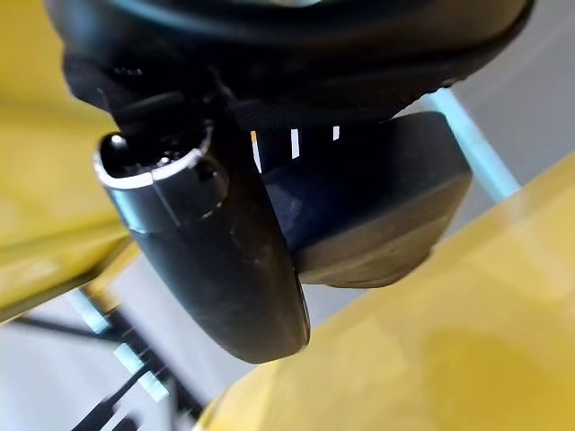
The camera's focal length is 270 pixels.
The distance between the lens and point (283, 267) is 7 centimetres.
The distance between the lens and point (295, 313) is 8 centimetres.
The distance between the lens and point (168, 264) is 6 centimetres.
